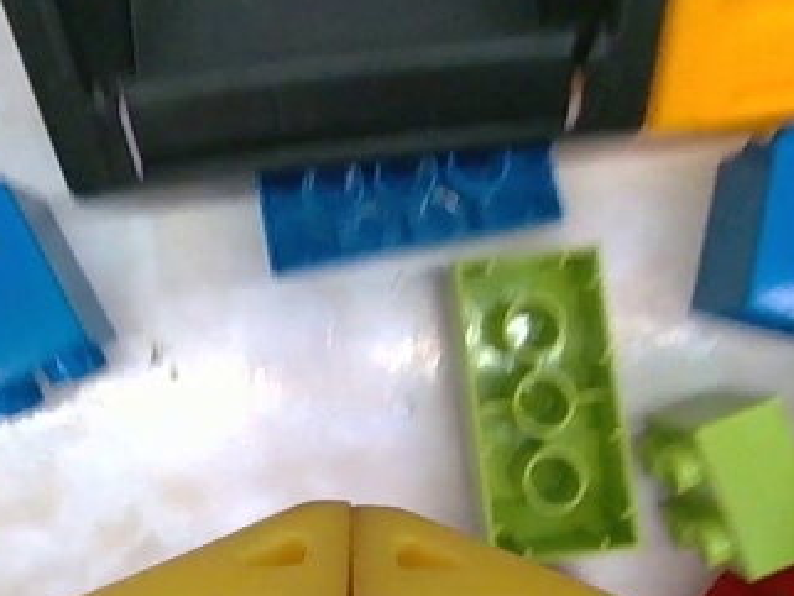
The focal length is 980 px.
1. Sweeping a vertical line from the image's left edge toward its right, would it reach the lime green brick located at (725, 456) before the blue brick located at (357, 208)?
no
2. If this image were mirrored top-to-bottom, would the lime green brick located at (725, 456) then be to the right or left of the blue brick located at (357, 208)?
right
